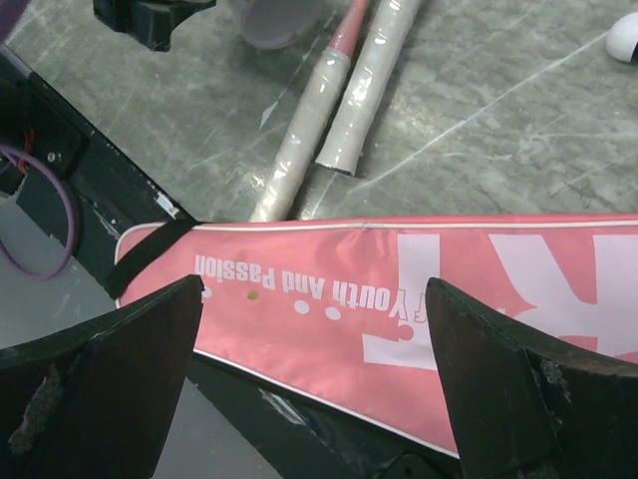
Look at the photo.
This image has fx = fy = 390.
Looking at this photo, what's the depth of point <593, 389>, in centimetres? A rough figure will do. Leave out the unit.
6

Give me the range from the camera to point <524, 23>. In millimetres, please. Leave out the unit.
265

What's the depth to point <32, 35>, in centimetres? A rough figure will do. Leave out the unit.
42

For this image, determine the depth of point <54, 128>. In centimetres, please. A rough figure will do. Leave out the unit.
40

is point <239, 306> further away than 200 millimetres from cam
Yep.

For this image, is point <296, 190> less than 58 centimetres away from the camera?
Yep.

